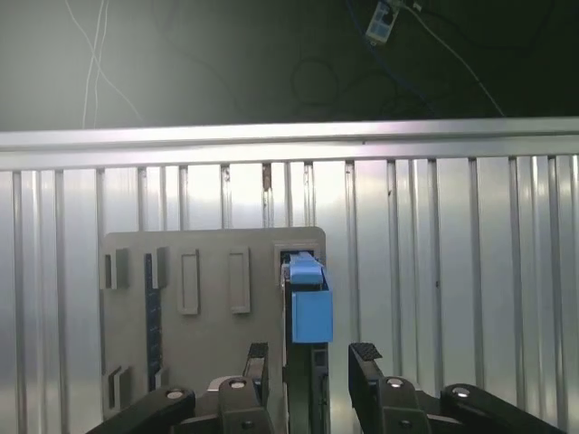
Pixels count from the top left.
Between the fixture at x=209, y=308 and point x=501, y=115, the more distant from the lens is point x=501, y=115.
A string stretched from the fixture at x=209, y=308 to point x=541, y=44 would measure 1.400 m.
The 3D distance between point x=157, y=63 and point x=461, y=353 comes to 1.201 m.
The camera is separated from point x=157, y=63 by 1.166 m.
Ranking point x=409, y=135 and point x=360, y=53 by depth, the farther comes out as point x=360, y=53.
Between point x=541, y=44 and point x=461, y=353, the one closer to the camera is point x=461, y=353.
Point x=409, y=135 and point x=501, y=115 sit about 1.041 m from each other.
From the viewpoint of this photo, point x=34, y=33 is 1.173 m away.
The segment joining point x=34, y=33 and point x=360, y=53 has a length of 1.074 m.
